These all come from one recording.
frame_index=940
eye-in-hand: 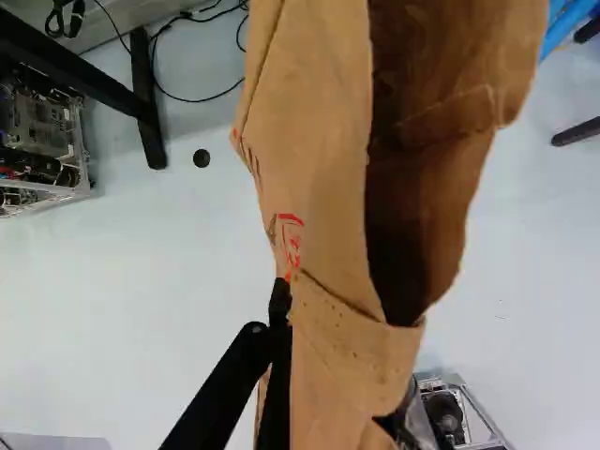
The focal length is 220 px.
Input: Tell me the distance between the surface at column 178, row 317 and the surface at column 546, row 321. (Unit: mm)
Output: 1404
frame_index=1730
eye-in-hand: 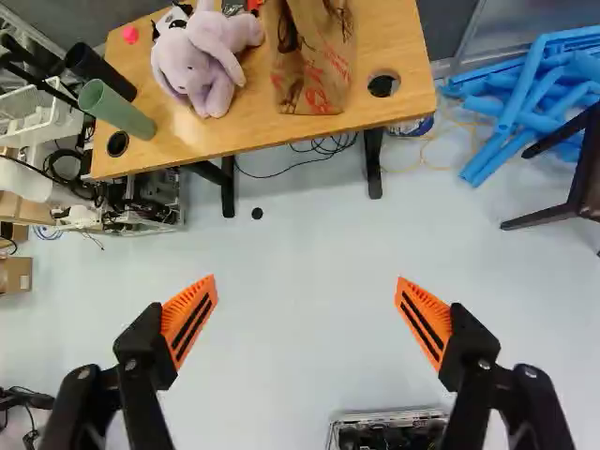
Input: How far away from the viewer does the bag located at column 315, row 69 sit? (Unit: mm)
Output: 436
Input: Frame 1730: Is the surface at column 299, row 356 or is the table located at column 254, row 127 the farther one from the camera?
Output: surface at column 299, row 356
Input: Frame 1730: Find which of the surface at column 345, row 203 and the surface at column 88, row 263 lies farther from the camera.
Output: surface at column 88, row 263
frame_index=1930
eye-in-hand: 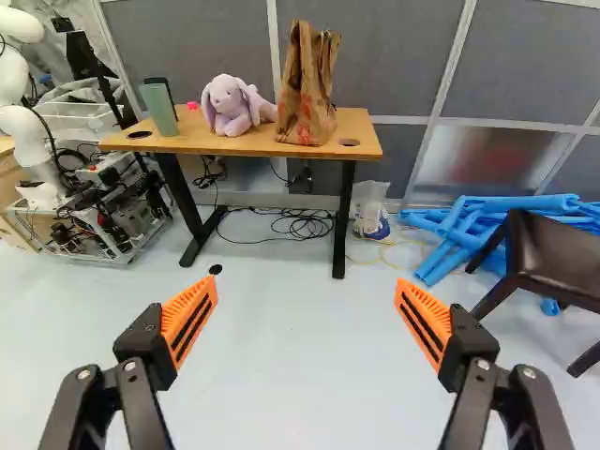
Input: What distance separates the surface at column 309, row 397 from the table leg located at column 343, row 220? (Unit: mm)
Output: 822
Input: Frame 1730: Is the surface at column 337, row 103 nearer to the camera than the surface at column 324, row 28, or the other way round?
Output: surface at column 324, row 28
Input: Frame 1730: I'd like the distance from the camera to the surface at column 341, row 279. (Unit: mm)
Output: 1206
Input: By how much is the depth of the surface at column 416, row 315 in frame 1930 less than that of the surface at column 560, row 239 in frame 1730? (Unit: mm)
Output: 879
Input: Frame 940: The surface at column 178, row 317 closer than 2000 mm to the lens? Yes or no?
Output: Yes.
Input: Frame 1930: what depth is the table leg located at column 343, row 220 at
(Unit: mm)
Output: 1251
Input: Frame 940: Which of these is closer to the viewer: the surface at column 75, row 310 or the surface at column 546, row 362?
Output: surface at column 546, row 362
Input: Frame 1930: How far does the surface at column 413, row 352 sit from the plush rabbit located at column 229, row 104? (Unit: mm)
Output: 1229
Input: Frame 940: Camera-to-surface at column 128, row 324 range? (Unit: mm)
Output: 970
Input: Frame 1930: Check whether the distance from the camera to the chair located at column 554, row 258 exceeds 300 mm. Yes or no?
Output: Yes.
